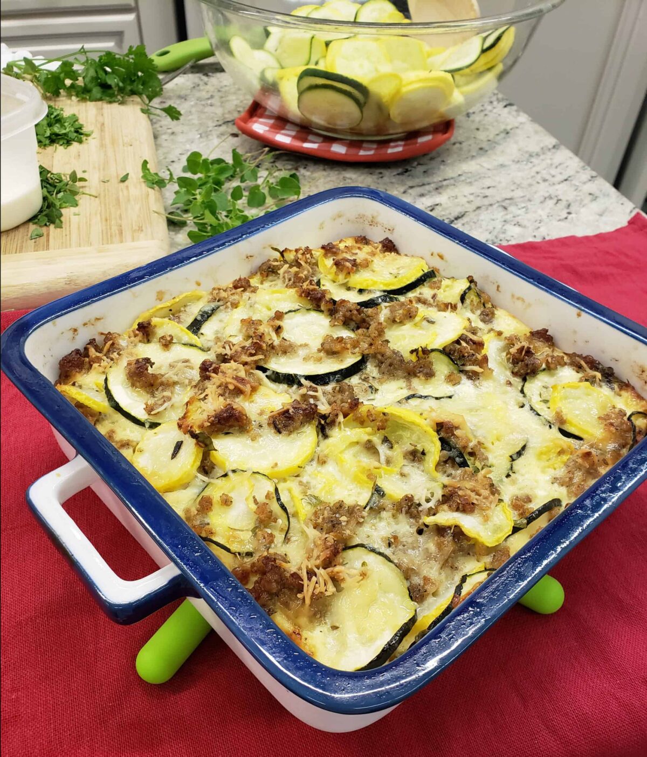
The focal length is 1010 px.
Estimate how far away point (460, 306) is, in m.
0.645
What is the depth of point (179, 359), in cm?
60.0
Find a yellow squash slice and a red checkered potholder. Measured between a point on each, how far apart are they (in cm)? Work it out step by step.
Yellow squash slice: at (167, 457), depth ≈ 54.7 cm
Red checkered potholder: at (337, 147), depth ≈ 84.4 cm
Offset in the image plane ≈ 25.6 cm
Depth offset = 84.4 - 54.7 = 29.7 cm
Straight-line distance = √(offset in the image plane² + depth offset²) = √(25.6² + 29.7²) = 39.2 cm
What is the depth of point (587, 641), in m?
0.542
